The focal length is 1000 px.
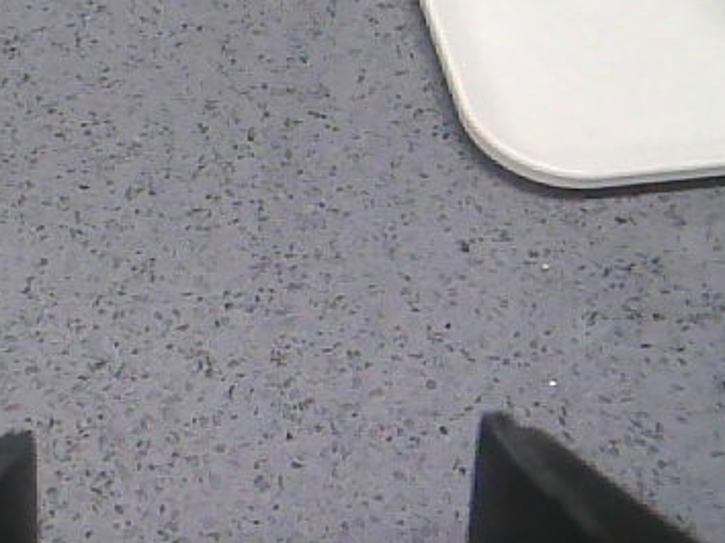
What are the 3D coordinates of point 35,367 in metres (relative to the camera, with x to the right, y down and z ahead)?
(-0.087, 0.026, 0.260)

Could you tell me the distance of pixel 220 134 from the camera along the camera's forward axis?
312mm

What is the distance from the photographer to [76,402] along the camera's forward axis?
25.7 centimetres

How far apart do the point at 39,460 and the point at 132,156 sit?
0.10m

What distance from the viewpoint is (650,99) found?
0.34 metres

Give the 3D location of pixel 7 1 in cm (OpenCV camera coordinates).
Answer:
(-12.1, -9.2, 33.2)

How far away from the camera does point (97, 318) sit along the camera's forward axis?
271 millimetres

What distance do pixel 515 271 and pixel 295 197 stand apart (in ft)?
0.22

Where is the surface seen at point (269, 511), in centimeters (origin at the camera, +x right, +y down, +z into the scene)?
(-2.3, 5.9, 24.8)

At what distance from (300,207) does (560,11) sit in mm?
127

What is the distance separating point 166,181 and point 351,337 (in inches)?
2.95

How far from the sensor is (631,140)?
1.085 ft

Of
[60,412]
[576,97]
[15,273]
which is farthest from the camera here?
[576,97]

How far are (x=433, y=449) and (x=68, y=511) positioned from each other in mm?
94

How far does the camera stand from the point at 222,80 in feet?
1.06

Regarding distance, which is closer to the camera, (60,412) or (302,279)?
(60,412)

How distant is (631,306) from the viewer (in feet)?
0.97

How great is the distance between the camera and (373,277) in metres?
0.29

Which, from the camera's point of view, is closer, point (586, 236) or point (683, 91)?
point (586, 236)

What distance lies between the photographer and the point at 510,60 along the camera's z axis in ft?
1.13

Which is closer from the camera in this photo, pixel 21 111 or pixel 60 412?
pixel 60 412

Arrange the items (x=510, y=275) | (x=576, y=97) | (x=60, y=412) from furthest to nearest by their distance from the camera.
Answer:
(x=576, y=97) → (x=510, y=275) → (x=60, y=412)

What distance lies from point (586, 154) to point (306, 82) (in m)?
0.09
